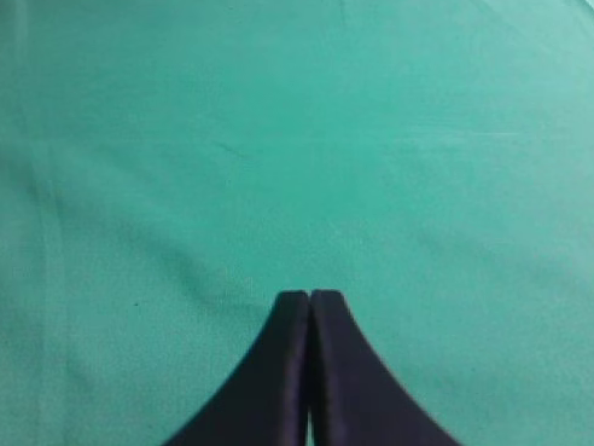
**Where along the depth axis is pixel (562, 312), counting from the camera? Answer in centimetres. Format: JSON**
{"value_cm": 29}

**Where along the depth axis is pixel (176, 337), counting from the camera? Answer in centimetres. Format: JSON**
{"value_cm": 28}

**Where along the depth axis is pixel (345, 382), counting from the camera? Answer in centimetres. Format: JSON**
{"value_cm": 9}

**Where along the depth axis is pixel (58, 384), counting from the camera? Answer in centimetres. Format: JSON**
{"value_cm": 27}

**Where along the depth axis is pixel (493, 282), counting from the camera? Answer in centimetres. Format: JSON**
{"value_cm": 30}

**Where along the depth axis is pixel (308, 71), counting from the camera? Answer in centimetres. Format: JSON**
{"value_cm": 41}

